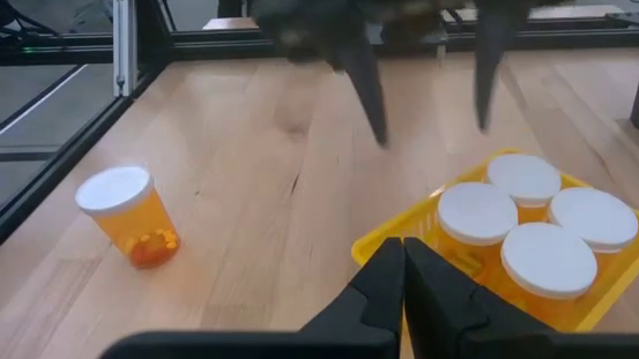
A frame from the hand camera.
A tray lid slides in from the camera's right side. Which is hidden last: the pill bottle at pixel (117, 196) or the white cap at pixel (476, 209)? The pill bottle
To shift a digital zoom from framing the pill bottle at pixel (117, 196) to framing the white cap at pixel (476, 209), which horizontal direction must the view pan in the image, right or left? Right
